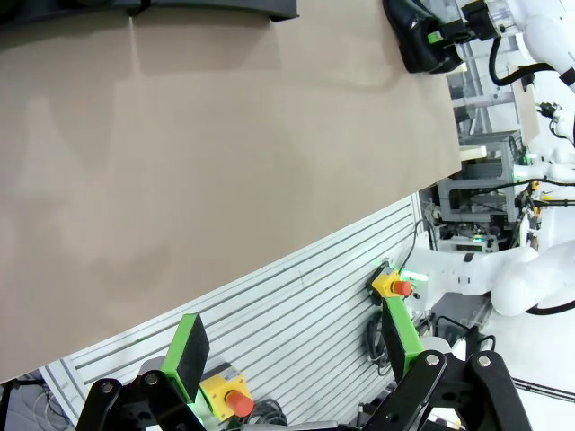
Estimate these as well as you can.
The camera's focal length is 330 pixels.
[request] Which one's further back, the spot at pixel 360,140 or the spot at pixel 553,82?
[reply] The farther one is the spot at pixel 553,82.
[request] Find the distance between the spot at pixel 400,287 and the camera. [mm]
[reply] 774 millimeters or so.
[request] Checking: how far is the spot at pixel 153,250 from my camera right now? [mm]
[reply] 352 millimeters from the camera.
